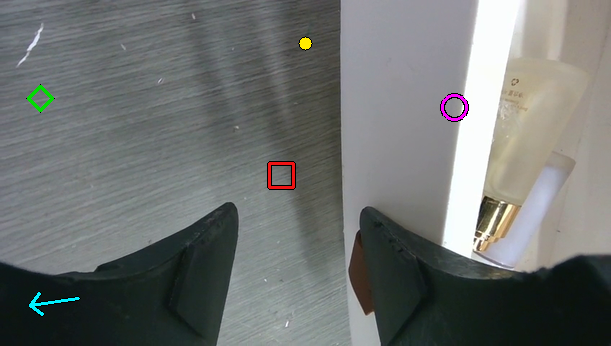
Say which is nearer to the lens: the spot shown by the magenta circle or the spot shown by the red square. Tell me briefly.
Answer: Closer: the spot shown by the magenta circle
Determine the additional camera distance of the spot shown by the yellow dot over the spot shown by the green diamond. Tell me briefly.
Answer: About 4.2 centimeters further away.
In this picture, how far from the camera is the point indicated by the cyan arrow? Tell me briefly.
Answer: Somewhere near 4.1 centimeters.
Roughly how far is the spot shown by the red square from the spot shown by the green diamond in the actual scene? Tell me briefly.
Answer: ~14.8 centimeters
